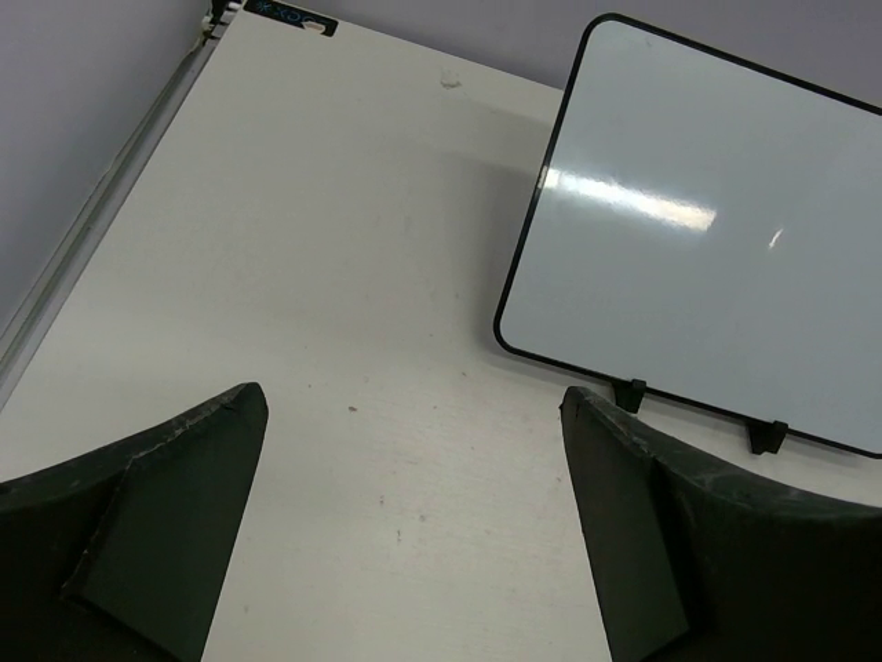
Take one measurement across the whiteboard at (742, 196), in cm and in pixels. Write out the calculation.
Physical size ≈ 28.8 cm
Endpoints: (684, 399), (777, 75)
Apparent size = √((777 − 684)² + (399 − 75)²) = 337 px
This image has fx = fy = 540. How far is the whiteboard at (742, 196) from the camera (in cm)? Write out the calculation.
Distance = focal length × physical size / apparent size = 540 × 28.8 / 337 = 46.1 cm
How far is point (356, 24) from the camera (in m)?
0.678
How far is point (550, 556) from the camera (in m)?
0.436
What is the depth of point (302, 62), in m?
0.624
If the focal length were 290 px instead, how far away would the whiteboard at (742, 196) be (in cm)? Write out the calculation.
Distance = focal length × physical size / apparent size = 290 × 28.8 / 337 = 24.8 cm
